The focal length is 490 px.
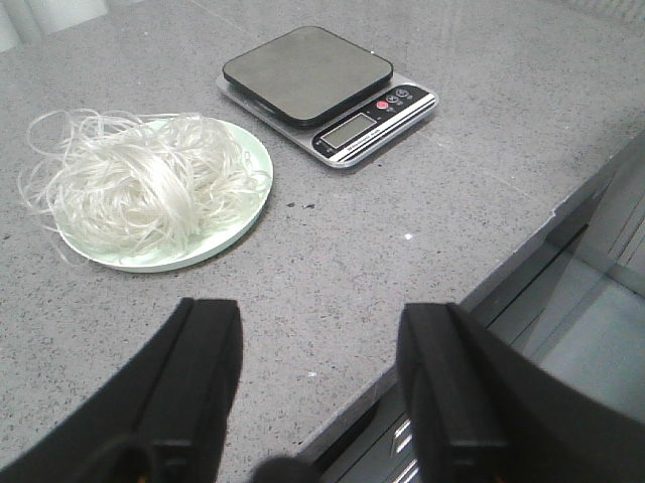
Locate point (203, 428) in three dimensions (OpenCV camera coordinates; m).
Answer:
(-0.019, 0.033, 0.078)

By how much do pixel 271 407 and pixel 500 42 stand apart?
49.9 cm

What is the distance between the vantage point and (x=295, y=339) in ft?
1.119

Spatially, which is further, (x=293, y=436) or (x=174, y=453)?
(x=293, y=436)

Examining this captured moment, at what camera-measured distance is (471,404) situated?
83 mm

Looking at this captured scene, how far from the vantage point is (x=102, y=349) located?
0.345 m

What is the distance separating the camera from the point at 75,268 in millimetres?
396

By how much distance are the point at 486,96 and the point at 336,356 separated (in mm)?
336

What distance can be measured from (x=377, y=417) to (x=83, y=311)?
236mm

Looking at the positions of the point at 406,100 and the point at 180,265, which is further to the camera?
the point at 406,100

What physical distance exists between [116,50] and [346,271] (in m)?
0.463

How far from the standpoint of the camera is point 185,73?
59.0 centimetres

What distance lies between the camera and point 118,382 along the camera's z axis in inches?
3.22

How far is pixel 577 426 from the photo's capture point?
0.225 feet

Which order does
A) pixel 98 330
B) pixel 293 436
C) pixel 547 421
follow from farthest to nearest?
1. pixel 98 330
2. pixel 293 436
3. pixel 547 421

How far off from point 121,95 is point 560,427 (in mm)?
587

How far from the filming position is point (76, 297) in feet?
1.237

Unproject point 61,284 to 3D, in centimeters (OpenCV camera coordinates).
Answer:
(-20.2, 5.1, 38.6)

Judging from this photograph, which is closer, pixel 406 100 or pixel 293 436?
pixel 293 436

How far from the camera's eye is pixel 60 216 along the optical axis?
0.395m

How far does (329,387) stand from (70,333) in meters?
0.190

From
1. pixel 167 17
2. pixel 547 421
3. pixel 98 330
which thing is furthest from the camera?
pixel 167 17

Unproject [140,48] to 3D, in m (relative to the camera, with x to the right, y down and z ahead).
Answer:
(-0.235, -0.219, 0.640)
